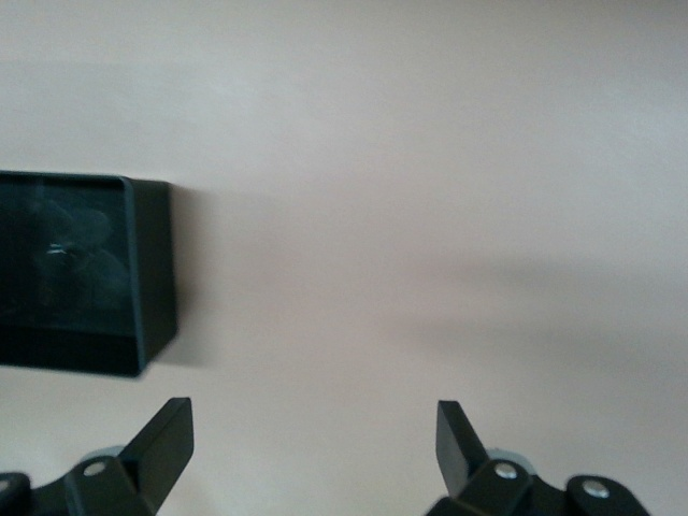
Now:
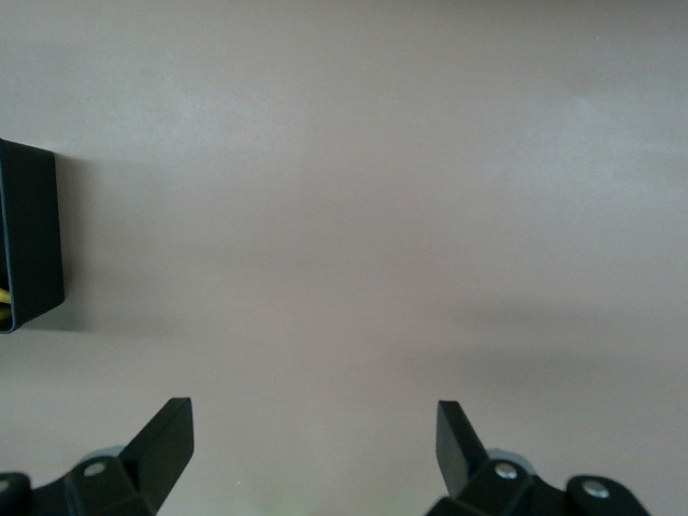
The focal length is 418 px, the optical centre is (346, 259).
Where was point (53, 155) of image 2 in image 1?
[168, 186]
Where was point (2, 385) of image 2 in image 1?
[120, 413]
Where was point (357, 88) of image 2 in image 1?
[506, 105]
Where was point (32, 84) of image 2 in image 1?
[148, 110]
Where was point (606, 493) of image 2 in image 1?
on the gripper
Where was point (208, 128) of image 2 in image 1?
[334, 153]
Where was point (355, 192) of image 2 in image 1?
[497, 223]
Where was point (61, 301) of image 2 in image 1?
[177, 335]
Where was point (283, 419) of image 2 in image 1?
[404, 459]
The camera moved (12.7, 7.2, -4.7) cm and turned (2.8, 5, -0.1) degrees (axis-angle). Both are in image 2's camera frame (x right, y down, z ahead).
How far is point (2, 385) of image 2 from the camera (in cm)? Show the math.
Match in image 1: (120, 413)
Lens distortion: small
Corrected for the turn = (120, 413) rotated by (-2.8, -5, 0.1) degrees = (65, 445)
Disparity in x = 65 − 2 = 63 px
Pixels from centre = 65 − 346 = -281 px
Depth = (focal length × move right − pixels from centre × move ahead) / disparity = (418 × 12.7 − (-281) × (-4.7)) / 63 = (5308.6 − 1320.7) / 63 = 3987.9 / 63 = 63.3 cm
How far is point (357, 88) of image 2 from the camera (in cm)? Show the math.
Match in image 1: (506, 105)
Lens distortion: small
Corrected for the turn = (506, 105) rotated by (-2.8, -5, 0.1) degrees = (463, 132)
Disparity in x = 463 − 357 = 106 px
Pixels from centre = 463 − 346 = 117 px
Depth = (focal length × move right − pixels from centre × move ahead) / disparity = (418 × 12.7 − 117 × (-4.7)) / 106 = (5308.6 − (-549.9)) / 106 = 5858.5 / 106 = 55.3 cm
